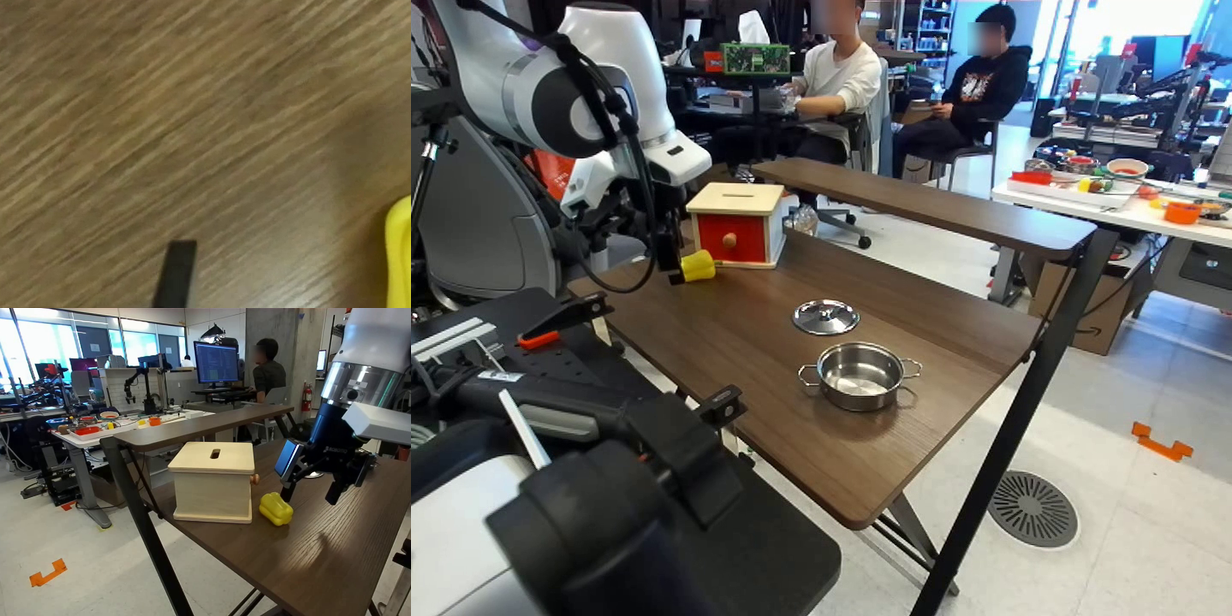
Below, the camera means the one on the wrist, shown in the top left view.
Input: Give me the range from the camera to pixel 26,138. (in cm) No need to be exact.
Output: 19 centimetres
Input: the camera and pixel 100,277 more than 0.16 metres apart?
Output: Yes
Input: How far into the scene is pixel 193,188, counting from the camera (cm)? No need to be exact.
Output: 20 centimetres
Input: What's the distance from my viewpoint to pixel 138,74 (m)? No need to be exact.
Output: 0.18 metres
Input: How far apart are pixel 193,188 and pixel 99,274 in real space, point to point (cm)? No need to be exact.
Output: 4 centimetres
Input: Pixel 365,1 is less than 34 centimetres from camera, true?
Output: Yes
